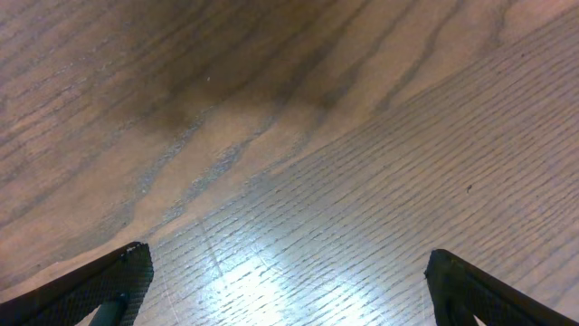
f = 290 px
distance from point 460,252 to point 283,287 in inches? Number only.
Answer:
4.2
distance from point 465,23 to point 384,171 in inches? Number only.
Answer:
3.5
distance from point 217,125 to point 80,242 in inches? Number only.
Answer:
4.0
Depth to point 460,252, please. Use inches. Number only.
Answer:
6.9
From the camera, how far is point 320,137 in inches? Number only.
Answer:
6.3
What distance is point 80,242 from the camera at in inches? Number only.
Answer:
6.3
